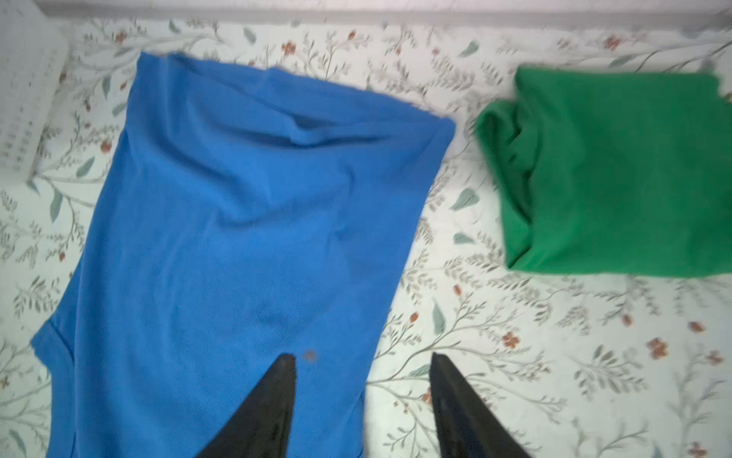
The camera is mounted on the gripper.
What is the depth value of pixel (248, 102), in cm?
About 30.9 cm
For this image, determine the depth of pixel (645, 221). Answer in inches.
About 8.4 in
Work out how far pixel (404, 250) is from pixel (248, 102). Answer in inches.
About 9.7 in
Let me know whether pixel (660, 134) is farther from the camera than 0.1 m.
Yes
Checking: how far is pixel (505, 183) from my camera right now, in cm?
About 25.2 cm
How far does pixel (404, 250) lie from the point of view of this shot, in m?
About 0.267 m
